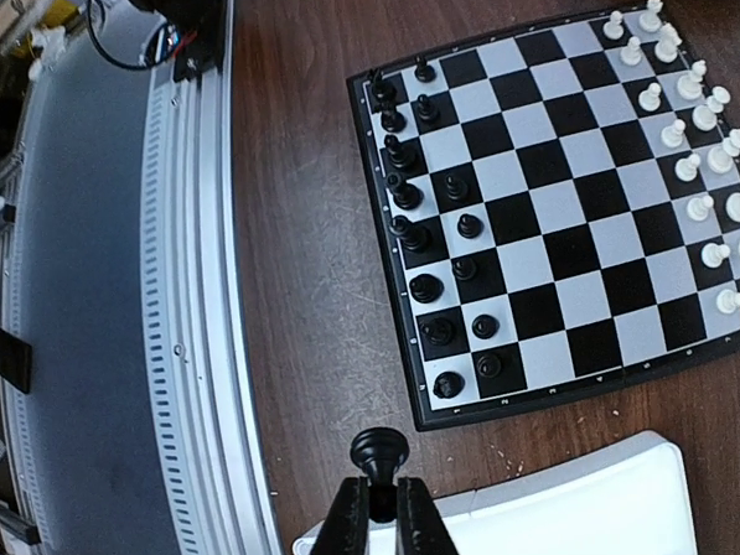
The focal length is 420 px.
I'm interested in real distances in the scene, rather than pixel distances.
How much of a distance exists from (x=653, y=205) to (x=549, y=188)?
7.4 centimetres

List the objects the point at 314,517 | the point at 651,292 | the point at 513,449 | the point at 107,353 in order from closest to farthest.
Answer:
the point at 651,292 → the point at 513,449 → the point at 314,517 → the point at 107,353

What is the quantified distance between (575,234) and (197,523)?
0.410 meters

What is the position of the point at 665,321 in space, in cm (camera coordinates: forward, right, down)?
(22.2, 18.8, 2.9)

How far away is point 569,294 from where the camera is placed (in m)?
0.246

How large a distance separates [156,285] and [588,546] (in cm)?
43.7

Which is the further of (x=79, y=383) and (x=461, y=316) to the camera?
(x=79, y=383)

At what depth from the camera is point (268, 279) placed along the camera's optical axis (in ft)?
1.121

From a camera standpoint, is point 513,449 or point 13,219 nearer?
point 513,449

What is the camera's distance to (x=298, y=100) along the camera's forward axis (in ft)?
1.167

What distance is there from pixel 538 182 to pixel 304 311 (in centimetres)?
19.8

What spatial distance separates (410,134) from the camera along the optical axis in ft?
0.972

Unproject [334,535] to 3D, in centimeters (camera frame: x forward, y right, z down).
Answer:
(6.7, -0.7, 4.8)

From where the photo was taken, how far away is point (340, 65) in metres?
0.346

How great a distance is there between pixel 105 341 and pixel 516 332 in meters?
0.416

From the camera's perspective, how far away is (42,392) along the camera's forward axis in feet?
1.473

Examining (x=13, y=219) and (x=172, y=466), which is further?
(x=13, y=219)

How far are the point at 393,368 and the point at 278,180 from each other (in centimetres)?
18.5

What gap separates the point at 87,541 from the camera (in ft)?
1.297

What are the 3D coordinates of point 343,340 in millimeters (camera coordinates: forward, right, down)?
(312, -19, 47)

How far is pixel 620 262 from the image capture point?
0.237m

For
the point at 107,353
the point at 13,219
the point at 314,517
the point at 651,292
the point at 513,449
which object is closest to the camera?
the point at 651,292

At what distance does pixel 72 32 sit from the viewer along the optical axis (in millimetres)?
575
